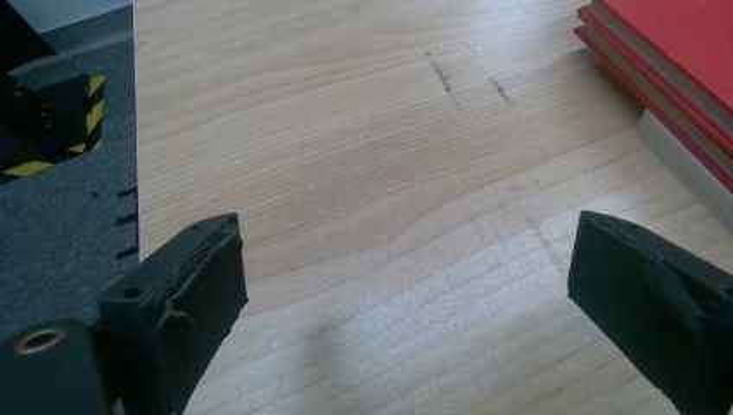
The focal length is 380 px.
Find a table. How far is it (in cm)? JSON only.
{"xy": [363, 173], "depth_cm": 15.7}
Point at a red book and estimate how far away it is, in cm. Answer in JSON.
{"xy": [664, 59], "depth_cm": 12.8}
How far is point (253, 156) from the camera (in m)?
0.171
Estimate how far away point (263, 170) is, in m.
0.166
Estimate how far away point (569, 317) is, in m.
0.120
